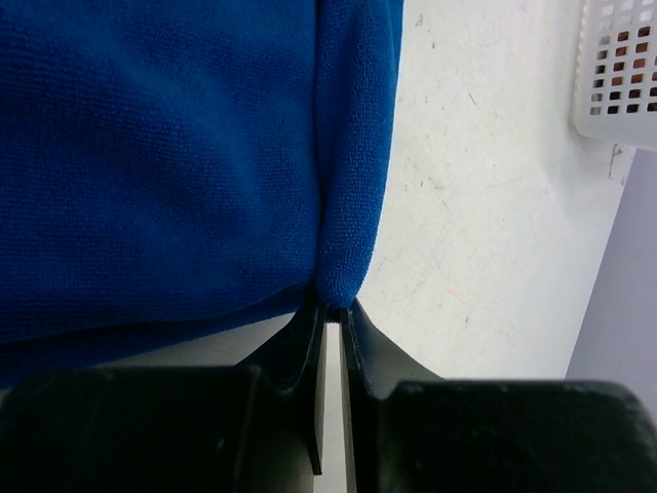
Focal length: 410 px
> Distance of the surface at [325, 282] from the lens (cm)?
13.7 cm
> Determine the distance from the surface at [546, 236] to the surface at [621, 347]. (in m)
0.276 m
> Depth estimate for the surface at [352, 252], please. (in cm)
14.0 cm
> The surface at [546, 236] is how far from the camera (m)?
0.359 m
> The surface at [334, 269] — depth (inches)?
5.4 in
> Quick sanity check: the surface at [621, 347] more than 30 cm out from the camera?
yes
